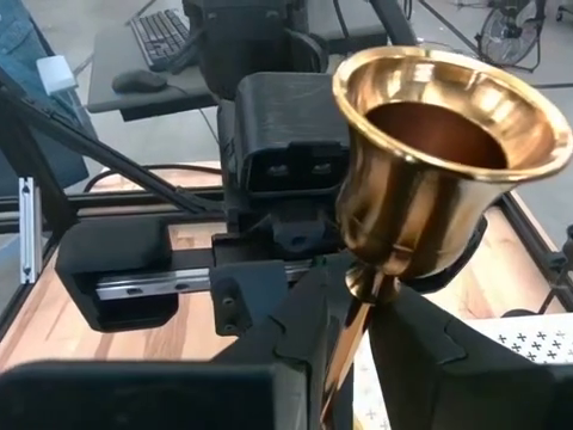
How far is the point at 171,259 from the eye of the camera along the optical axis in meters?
0.179

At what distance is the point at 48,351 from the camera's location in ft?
1.602

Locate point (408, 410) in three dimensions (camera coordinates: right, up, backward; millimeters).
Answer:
(23, -37, -71)

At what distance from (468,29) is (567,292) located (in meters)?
3.934

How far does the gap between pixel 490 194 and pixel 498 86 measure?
0.099ft

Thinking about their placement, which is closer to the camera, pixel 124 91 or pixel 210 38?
pixel 210 38

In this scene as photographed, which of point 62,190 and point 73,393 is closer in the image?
point 73,393

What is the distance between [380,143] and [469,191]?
1.6cm

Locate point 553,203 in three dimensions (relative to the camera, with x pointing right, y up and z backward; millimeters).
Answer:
(1343, 57, -1856)

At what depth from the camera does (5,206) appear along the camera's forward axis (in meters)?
0.680

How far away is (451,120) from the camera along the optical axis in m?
0.080

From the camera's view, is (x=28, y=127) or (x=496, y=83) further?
(x=28, y=127)

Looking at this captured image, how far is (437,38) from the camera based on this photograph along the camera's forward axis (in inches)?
137.52

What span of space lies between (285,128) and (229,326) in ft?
0.298

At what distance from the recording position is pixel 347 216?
0.253ft

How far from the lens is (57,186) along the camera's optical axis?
0.611 m

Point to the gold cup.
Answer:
(443, 155)

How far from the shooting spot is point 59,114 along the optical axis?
1.781 ft
